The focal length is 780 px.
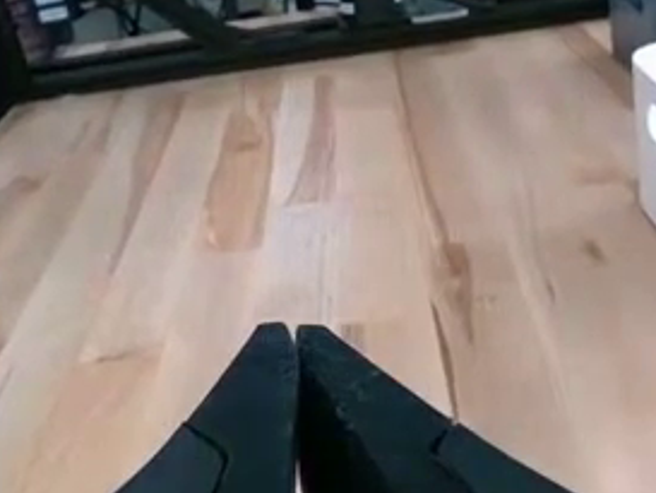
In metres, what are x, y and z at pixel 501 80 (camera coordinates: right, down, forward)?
(0.132, -0.129, 0.627)

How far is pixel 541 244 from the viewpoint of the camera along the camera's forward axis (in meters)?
0.42

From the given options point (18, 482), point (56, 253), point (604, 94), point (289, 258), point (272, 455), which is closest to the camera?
point (272, 455)

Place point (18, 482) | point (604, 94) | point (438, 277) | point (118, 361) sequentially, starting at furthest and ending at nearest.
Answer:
point (604, 94) → point (438, 277) → point (118, 361) → point (18, 482)

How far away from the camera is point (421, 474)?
6.6 cm

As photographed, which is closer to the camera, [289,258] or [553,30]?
[289,258]

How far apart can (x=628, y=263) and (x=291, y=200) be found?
0.656ft

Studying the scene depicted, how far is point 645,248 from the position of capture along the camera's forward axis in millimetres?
410

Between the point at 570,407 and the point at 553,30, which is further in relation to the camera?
the point at 553,30

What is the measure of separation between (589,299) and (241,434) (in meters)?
0.33

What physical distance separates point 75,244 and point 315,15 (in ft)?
1.27

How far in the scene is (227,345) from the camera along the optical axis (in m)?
0.38

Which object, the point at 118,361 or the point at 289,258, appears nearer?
the point at 118,361

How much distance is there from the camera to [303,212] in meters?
0.49

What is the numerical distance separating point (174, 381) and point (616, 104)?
1.217ft

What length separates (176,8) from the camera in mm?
740

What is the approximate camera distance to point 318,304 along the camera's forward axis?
40.1cm

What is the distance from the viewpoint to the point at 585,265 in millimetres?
404

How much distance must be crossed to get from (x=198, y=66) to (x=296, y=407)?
0.70 meters

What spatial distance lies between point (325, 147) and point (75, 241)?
189mm

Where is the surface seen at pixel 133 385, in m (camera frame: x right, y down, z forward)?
(-0.092, 0.066, 0.362)

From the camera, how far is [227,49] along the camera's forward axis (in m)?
0.75

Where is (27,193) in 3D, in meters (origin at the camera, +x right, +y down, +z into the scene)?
(-0.227, -0.040, 0.568)
